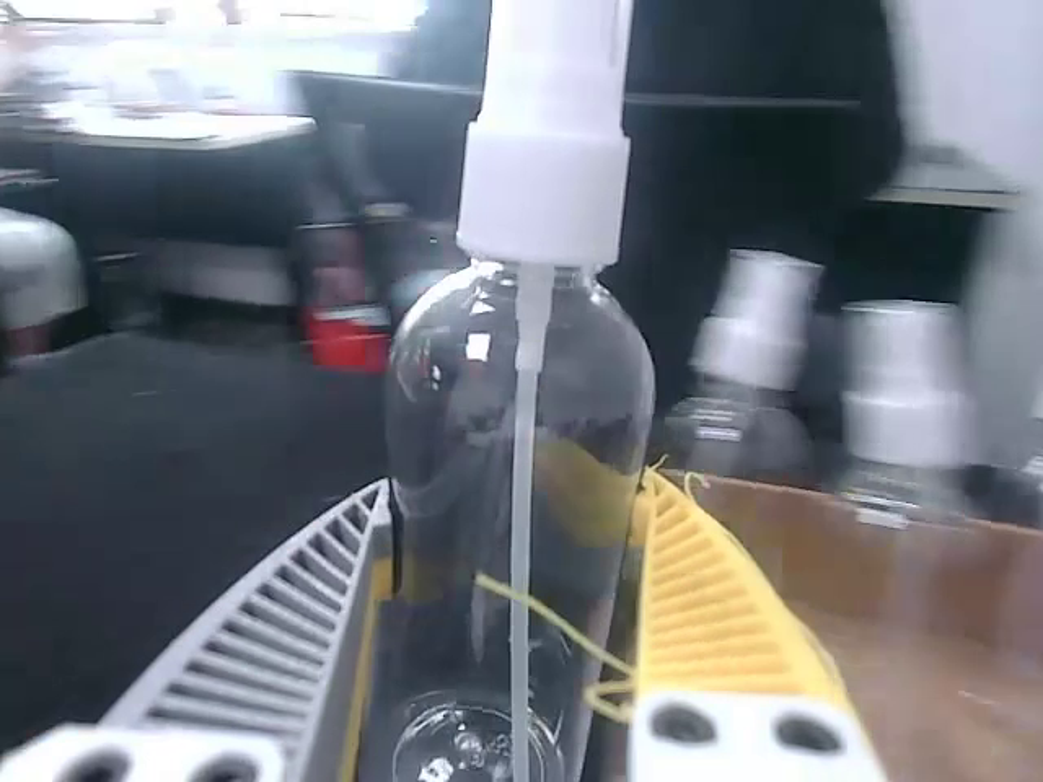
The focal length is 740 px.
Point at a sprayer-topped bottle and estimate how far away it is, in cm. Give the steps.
Pixel: (519, 373)
Edges: (389, 383), (652, 400)
Span in pixels = sqrt((652 - 389)^2 + (400 - 383)^2) = 264 px
Actual span: about 4.1 cm
Depth = focal length * actual span / span in pixels = 740 * 4.1 / 264 = 11.5 cm
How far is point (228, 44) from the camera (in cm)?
235.5
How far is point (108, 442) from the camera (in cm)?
43.5
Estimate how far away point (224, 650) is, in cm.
8.8
